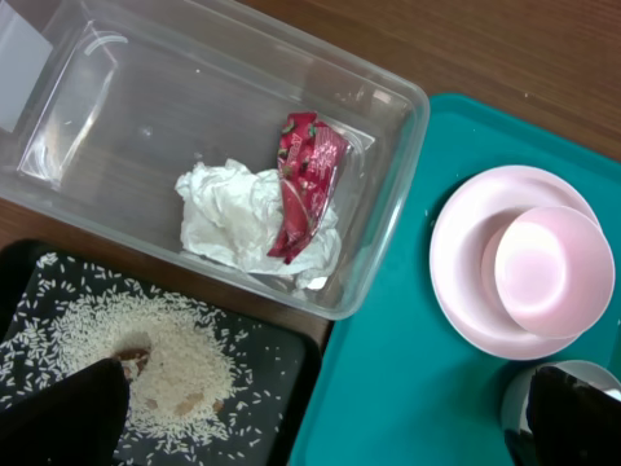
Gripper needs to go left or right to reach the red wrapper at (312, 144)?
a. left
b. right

a

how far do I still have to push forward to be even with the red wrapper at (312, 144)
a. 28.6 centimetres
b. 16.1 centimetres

a

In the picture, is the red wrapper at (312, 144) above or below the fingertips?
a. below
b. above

b

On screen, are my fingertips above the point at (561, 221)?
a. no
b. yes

a

